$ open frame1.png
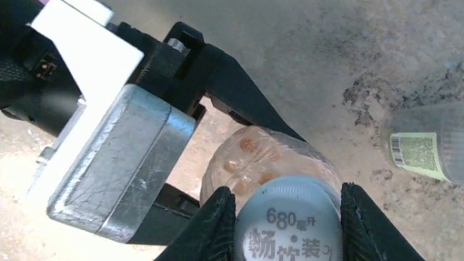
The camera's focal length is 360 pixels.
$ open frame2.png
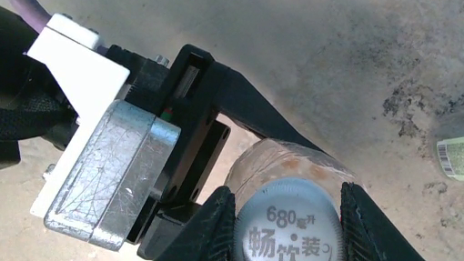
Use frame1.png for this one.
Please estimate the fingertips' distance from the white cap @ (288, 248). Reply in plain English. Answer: About 0.4 in.
